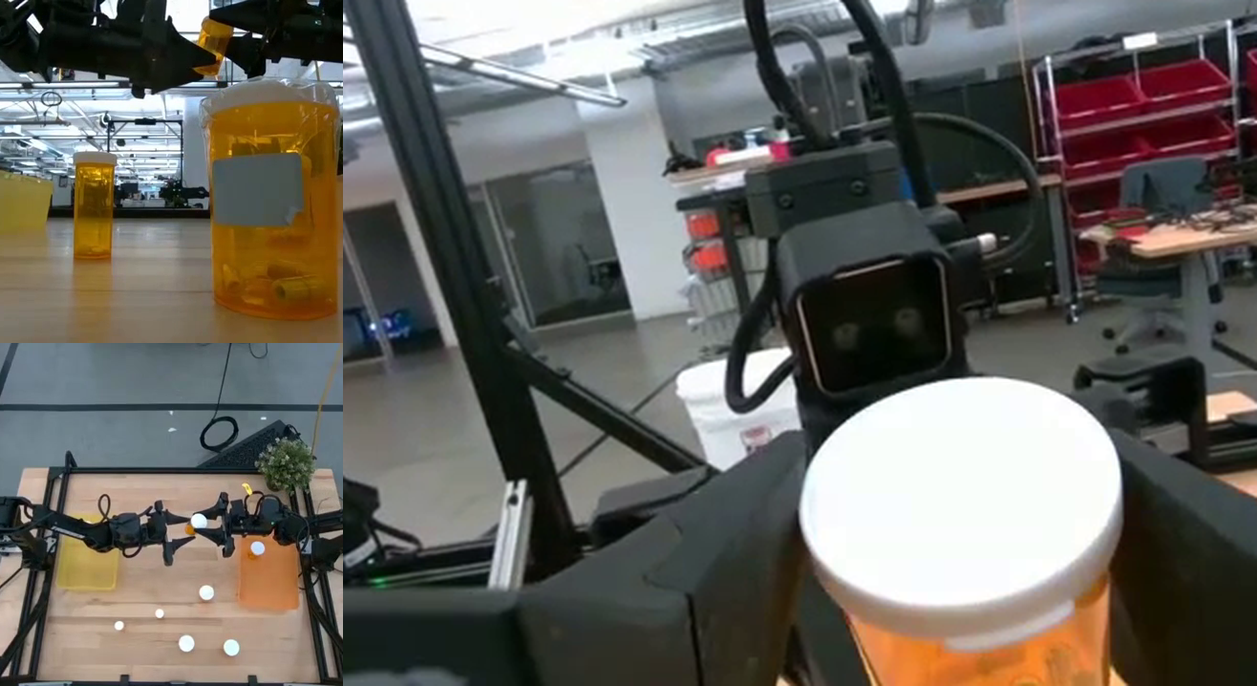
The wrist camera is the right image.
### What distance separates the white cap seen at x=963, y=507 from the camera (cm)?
8 centimetres

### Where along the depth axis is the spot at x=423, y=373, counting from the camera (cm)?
560 centimetres

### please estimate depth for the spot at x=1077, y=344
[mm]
3512 millimetres

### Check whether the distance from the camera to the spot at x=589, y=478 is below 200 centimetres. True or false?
false

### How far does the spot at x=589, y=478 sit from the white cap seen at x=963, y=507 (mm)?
3181 millimetres

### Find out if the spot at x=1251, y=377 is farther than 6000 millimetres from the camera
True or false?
false

